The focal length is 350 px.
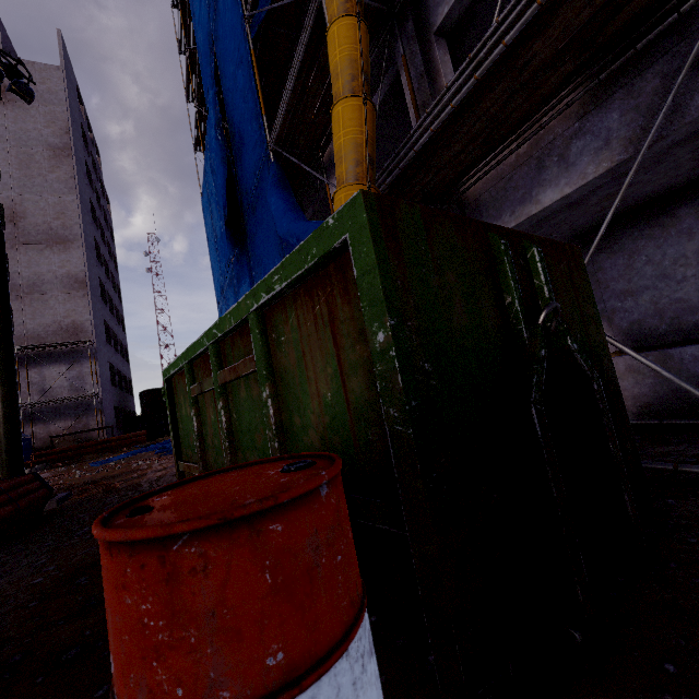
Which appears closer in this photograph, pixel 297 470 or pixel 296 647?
pixel 296 647

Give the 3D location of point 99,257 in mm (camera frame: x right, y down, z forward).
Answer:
(-24948, -9226, 34938)

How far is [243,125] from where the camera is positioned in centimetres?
1156

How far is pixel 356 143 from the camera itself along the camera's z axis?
345cm

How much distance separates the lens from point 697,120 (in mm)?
3504

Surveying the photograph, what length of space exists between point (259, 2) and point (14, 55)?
38.3 metres

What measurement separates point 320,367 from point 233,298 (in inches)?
681

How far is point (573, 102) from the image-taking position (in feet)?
13.4

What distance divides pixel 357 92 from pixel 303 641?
4.34 meters

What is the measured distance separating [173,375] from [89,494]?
5.51 meters

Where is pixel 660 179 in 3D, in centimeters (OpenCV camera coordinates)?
(522, -285, 587)

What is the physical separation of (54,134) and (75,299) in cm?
1405

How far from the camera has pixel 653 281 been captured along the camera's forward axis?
23.4 feet

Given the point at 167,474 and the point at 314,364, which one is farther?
the point at 167,474

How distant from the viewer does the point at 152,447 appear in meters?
17.2

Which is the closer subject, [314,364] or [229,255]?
[314,364]

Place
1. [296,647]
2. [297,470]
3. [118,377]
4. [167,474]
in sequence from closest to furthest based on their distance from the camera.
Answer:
1. [296,647]
2. [297,470]
3. [167,474]
4. [118,377]

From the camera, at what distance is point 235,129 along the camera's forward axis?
41.4 ft

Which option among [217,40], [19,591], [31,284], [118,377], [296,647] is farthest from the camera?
[118,377]

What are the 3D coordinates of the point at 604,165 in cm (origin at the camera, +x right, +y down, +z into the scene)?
(305, -220, 418)

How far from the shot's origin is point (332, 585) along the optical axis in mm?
693

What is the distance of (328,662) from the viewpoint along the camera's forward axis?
64 cm

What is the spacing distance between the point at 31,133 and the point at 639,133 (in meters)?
40.2
